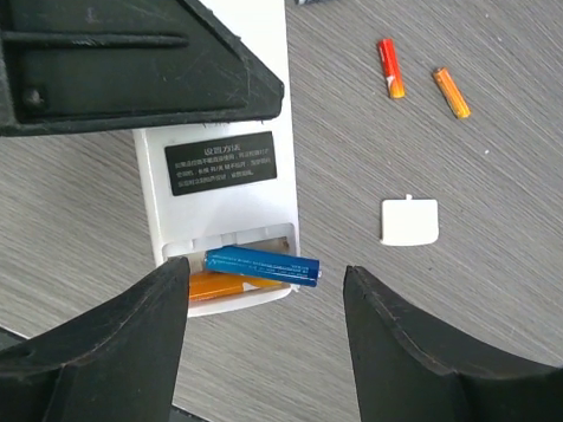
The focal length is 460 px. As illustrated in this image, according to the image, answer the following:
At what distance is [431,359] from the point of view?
7.4cm

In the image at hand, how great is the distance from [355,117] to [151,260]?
177mm

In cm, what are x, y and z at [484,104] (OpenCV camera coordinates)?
(16.4, -8.6, 37.7)

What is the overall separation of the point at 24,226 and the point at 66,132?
0.636ft

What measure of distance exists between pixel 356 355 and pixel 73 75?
0.355 ft

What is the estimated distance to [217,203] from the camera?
0.522 feet

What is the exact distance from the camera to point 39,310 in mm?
289

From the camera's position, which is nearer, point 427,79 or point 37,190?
point 37,190

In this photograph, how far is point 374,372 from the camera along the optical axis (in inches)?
4.15

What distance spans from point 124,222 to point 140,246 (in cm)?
1.8

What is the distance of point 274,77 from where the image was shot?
0.15 meters

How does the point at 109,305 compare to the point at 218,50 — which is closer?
the point at 109,305

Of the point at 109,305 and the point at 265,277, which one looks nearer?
the point at 109,305

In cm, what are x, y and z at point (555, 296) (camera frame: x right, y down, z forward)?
(24.8, 7.7, 41.9)

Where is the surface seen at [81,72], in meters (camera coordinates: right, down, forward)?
(-0.054, -0.037, 0.124)

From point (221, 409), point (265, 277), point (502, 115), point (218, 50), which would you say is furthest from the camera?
point (502, 115)

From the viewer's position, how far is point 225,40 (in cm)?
13.5

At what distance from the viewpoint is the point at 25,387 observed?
52mm

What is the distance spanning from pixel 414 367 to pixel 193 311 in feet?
0.35

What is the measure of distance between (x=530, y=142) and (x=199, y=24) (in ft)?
1.15

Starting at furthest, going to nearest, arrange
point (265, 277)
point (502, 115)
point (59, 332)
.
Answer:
point (502, 115) > point (265, 277) > point (59, 332)

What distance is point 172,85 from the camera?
13.4 cm

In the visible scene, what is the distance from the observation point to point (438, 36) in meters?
0.36
